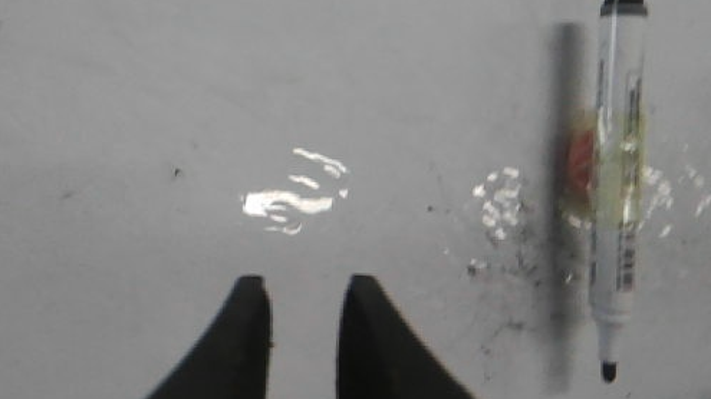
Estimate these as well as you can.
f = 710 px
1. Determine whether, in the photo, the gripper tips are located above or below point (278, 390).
Above.
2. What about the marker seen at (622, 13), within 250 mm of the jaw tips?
Yes.
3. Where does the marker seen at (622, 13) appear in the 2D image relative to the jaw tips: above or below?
Above.
